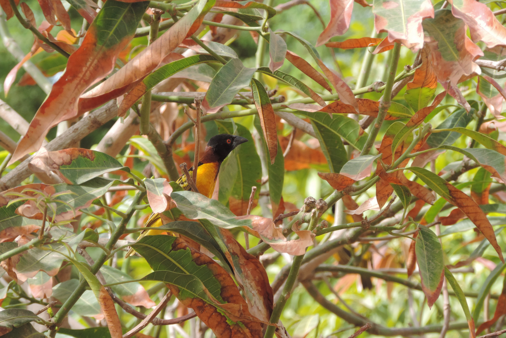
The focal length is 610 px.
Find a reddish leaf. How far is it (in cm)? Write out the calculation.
Location: (250, 277)
Edge pixels: (225, 229), (268, 320)
Span in the image = √((268 − 225)² + (320 − 229)²) = 101 px
True span ≈ 9.0 cm
Distance from the camera = focal length × true span / span in the image = 610 × 9.0 / 101 = 54.4 cm
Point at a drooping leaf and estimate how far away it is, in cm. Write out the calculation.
Location: (231, 221)
Edge pixels: (171, 196), (306, 247)
Span in the image = √((306 − 171)² + (247 − 196)²) = 144 px
True span ≈ 11.8 cm
Distance from the camera = focal length × true span / span in the image = 610 × 11.8 / 144 = 50.0 cm
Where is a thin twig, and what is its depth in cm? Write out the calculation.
Location: (196, 139)
Edge pixels: (195, 186), (199, 99)
Span in the image = √((199 − 195)² + (186 − 99)²) = 87 px
True span ≈ 7.6 cm
Distance from the camera = focal length × true span / span in the image = 610 × 7.6 / 87 = 53.3 cm
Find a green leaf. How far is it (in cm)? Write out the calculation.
Location: (160, 78)
Edge pixels: (118, 108), (220, 43)
Span in the image = √((220 − 118)² + (108 − 43)²) = 121 px
True span ≈ 10.9 cm
Distance from the camera = focal length × true span / span in the image = 610 × 10.9 / 121 = 55.0 cm
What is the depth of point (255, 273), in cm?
54.4
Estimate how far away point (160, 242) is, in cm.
57.2
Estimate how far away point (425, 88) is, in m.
0.559
